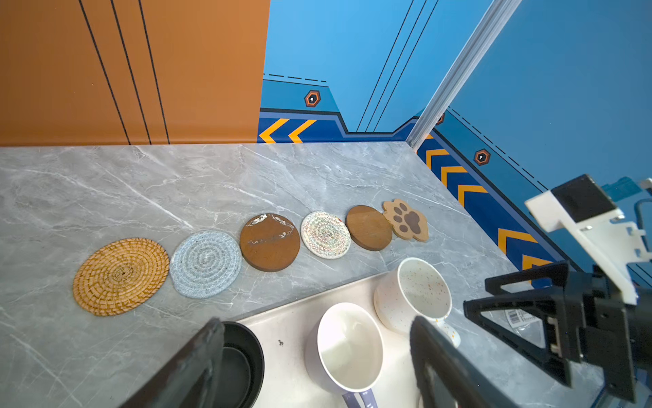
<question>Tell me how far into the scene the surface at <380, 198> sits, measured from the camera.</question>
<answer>59.8 centimeters.</answer>
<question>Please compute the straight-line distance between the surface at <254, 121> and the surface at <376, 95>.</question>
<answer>36.1 centimeters.</answer>
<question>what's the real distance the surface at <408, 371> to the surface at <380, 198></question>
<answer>35.2 centimeters.</answer>
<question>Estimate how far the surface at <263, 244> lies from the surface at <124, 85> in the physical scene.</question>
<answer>37.7 centimeters.</answer>
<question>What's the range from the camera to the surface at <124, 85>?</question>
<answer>42.3 centimeters.</answer>
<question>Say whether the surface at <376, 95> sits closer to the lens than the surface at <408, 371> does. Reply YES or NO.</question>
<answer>NO.</answer>
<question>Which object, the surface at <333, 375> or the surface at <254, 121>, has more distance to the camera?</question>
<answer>The surface at <254, 121>.</answer>
